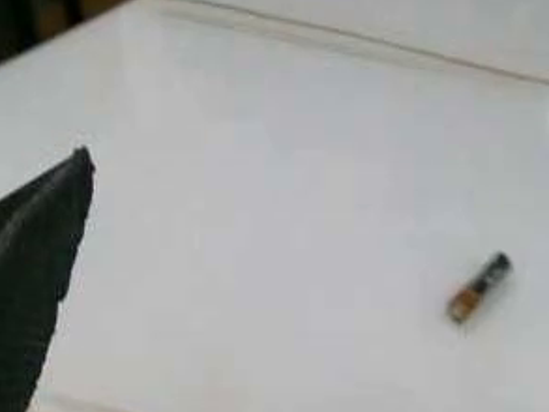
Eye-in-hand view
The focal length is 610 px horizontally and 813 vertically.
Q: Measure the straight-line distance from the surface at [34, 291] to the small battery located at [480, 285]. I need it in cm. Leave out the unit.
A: 23.8
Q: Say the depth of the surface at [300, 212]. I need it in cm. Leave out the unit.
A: 35.1
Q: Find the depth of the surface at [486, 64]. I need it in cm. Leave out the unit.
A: 46.5
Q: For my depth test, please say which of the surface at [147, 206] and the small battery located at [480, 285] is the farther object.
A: surface at [147, 206]
